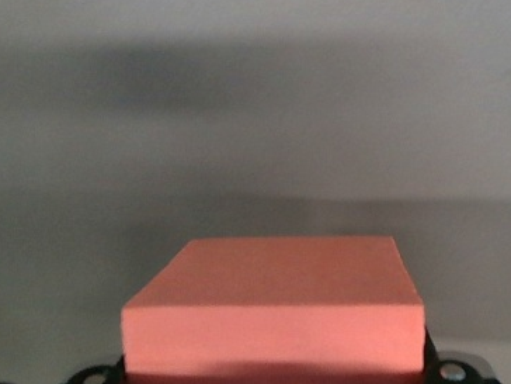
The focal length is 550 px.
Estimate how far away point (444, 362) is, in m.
0.116
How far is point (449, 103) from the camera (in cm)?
20.7
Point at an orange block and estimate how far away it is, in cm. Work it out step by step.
Position in the image: (267, 343)
Endpoints: (124, 344), (423, 344)
Apparent size = 423 - 124 = 299 px
Real size: about 6.0 cm
Distance from the camera = focal length * real size / apparent size = 550 * 6.0 / 299 = 11.0 cm
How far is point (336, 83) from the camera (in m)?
0.213
